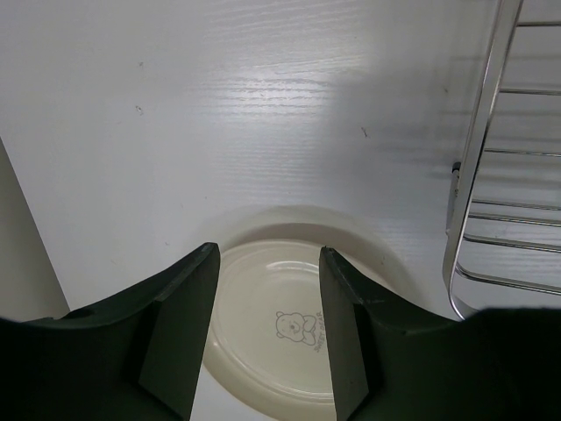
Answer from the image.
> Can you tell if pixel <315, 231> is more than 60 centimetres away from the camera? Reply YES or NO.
NO
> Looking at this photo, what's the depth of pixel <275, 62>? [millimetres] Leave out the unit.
223
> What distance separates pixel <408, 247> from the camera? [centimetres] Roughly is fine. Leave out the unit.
25
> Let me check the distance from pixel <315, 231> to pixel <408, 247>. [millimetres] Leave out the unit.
69
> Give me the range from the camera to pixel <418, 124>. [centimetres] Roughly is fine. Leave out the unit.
21
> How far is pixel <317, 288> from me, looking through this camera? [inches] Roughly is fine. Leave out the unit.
11
